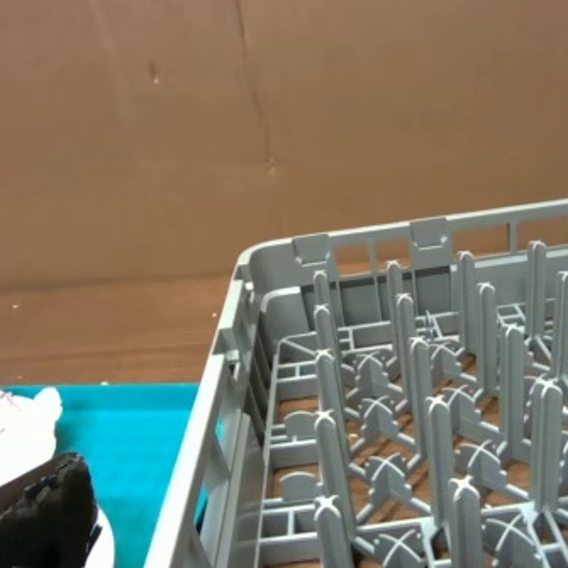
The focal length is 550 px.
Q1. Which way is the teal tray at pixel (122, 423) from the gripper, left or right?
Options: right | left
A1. left

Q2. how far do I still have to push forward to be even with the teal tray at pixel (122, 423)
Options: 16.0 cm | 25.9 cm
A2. 25.9 cm

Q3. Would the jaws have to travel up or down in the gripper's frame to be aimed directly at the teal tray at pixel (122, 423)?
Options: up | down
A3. down

